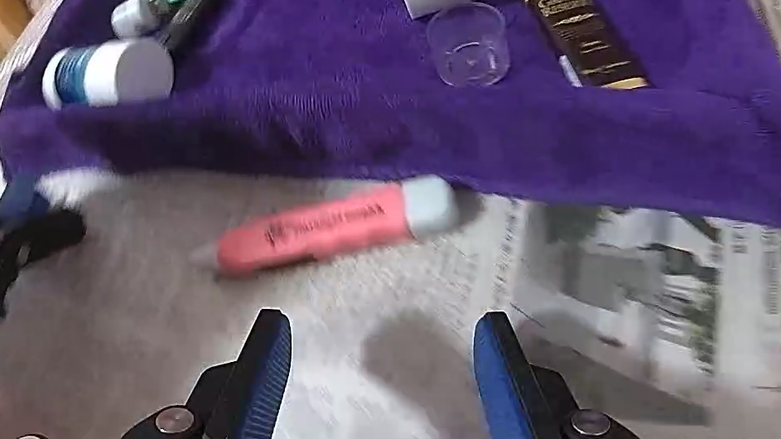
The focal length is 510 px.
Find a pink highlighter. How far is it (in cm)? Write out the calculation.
Pixel: (421, 208)
Edge pixels: (318, 205), (330, 258)
Size in the image = sqrt((330 - 318)^2 + (258 - 205)^2) = 54 px
Real size: about 1.7 cm
Distance = focal length * real size / size in the image = 510 * 1.7 / 54 = 16.1 cm
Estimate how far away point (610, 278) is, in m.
0.130
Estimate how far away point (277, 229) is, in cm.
15.8
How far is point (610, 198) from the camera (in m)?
0.136
